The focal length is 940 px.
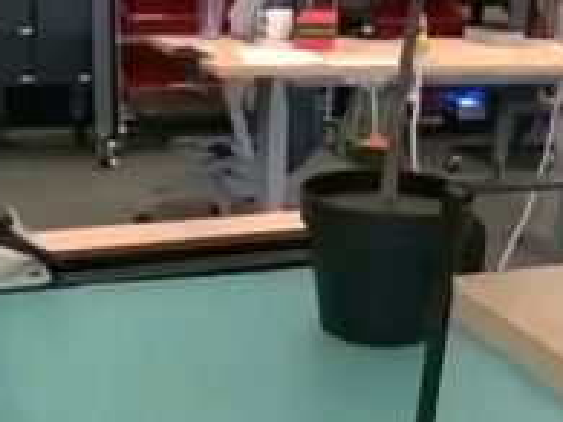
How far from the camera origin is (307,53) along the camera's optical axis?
267.6 centimetres

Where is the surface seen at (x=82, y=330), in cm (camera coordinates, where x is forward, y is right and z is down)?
(59.8, -12.9, 7.8)

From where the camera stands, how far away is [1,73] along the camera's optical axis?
12.895 ft

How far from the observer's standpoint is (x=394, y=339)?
0.606 metres

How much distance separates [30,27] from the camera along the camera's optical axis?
390.2cm

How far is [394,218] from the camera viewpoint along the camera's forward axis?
1.889ft

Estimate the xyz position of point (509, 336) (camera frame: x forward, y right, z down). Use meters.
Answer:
(0.295, 0.073, 0.040)

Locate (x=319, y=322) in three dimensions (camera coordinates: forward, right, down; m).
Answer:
(0.635, 0.026, 0.077)

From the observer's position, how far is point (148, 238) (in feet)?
2.459

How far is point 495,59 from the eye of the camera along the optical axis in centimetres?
284.5

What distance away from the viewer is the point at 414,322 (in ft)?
1.989

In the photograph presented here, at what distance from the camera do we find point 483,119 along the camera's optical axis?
161.46 inches
